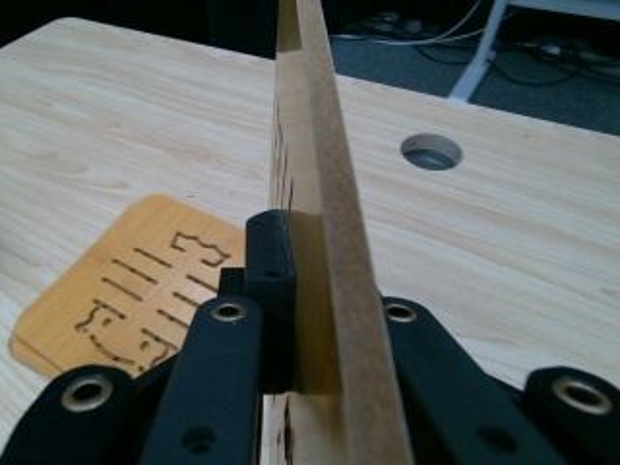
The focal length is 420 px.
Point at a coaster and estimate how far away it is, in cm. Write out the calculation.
Location: (111, 314)
Edges: (55, 375), (216, 218)
Span in the image = √((216 - 55)² + (375 - 218)²) = 225 px
True span ≈ 14.3 cm
Distance = focal length × true span / span in the image = 420 × 14.3 / 225 = 26.7 cm
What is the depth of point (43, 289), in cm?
28.8
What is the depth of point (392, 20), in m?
1.903
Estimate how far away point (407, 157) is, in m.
0.369
